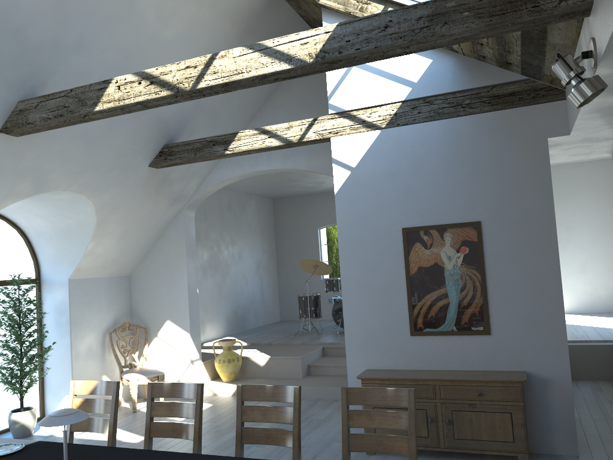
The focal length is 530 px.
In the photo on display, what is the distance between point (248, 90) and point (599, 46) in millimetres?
4611

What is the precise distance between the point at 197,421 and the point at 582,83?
3.21 metres

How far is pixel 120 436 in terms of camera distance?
236 inches

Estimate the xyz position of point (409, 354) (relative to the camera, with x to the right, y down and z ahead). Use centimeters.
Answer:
(100, 121, 513)

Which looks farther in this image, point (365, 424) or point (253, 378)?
point (253, 378)

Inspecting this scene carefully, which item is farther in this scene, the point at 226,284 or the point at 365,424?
the point at 226,284

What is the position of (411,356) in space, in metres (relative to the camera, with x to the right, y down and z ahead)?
(1.01, 1.22, 5.12)

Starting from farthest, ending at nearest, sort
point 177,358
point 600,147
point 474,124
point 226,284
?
point 226,284
point 177,358
point 600,147
point 474,124

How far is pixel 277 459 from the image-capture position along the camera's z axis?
4.94 m

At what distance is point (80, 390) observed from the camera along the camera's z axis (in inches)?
163

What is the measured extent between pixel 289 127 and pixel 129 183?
83.9 inches

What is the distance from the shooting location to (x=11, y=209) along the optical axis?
6458 millimetres

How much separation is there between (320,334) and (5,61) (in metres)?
6.94

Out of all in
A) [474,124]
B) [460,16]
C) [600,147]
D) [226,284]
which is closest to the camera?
[460,16]

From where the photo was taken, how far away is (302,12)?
20.4ft

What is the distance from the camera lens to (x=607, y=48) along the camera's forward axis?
268 centimetres

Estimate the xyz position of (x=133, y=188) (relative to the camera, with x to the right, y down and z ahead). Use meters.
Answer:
(-2.12, -0.51, 6.52)

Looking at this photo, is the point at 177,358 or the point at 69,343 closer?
the point at 69,343

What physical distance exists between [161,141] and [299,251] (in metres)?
6.69

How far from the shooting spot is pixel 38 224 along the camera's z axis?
6.74 meters

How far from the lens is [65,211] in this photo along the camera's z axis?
6392mm

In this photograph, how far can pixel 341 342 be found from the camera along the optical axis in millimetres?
8587

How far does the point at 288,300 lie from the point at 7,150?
336 inches
